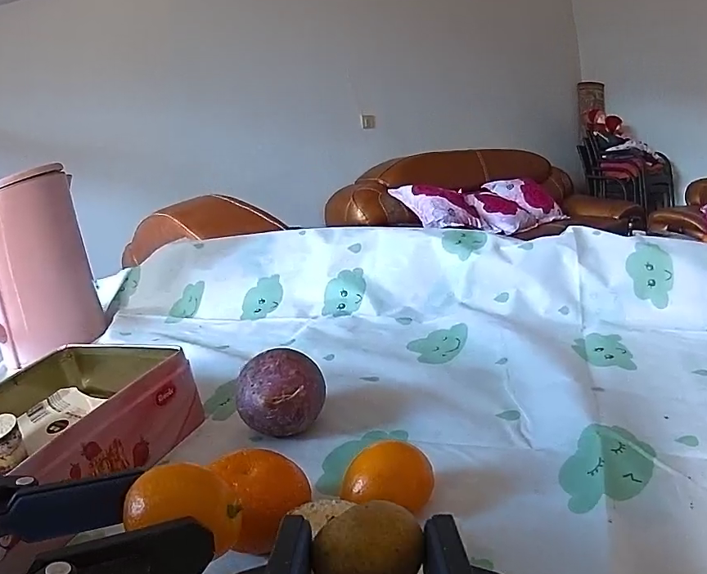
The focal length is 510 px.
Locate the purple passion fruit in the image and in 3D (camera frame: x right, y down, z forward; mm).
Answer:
(279, 392), at (-38, 54, 254)

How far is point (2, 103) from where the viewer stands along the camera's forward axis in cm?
190.6

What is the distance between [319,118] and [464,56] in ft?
4.46

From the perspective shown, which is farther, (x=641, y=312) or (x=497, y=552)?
(x=641, y=312)

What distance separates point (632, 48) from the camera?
3700 millimetres

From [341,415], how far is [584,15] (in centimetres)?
515.2

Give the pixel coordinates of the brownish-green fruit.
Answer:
(367, 549)

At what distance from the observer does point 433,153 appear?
125.65 inches

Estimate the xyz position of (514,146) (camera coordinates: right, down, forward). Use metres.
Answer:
(1.259, -1.174, 3.806)

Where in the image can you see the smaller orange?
[385,476]

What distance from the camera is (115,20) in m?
2.16

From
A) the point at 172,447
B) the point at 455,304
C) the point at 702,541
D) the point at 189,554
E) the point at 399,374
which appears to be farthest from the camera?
the point at 455,304

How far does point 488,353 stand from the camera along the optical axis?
1.117 feet

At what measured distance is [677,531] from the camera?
15.3cm

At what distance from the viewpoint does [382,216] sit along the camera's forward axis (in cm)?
271.8

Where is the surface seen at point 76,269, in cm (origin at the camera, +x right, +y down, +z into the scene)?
(-31.6, -3.5, 51.8)

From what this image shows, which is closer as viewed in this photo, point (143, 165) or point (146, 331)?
point (146, 331)

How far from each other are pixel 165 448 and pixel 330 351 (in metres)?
0.15

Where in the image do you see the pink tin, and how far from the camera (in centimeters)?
[86, 423], 22.2 centimeters

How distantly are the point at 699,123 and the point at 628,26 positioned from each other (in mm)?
1110

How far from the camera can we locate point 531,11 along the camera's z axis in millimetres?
3778
